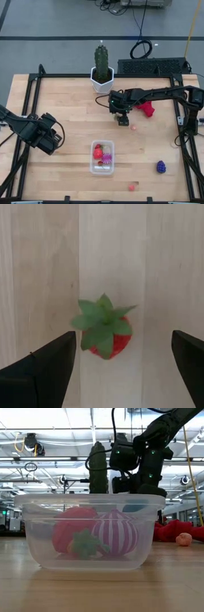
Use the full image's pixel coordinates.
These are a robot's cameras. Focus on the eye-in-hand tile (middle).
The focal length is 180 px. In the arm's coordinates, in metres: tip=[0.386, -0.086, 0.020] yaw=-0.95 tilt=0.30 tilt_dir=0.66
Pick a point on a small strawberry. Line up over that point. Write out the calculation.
Small strawberry: pixel (105, 331)
Spot straight below the gripper: (122, 337)
Offset right in the image ≈ -0.010 m
Offset up in the image ≈ 0.003 m
Image right, in the arm's axes = (cos(yaw), sin(yaw)) = (cos(-0.95), sin(-0.95)) = (0.582, -0.813)
Image up, in the arm's axes = (-sin(yaw), cos(yaw)) = (0.813, 0.582)
Move = offset right · image right + offset up · image up = -0.010 · (0.582, -0.813) + 0.003 · (0.813, 0.582) = (-0.003, 0.010) m
Goal = tip + move = (0.386, -0.086) + (-0.003, 0.010) = (0.383, -0.076) m
Length of the move = √((-0.003)² + 0.010²) = 0.010 m
Lined up to begin with (within 0.02 m)? 0.010 < 0.02, so yes
